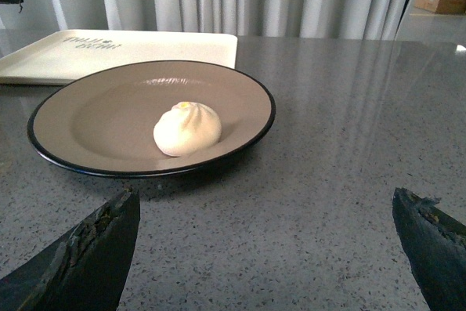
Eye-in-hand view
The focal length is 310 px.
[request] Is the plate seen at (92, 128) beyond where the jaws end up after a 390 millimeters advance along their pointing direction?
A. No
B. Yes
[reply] A. No
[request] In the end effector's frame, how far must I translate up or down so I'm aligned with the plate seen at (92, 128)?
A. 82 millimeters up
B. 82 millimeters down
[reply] B. 82 millimeters down
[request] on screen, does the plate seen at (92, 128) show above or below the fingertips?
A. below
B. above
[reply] B. above
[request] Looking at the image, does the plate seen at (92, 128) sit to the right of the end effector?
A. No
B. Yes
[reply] A. No
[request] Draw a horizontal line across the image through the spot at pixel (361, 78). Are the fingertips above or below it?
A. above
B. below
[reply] B. below
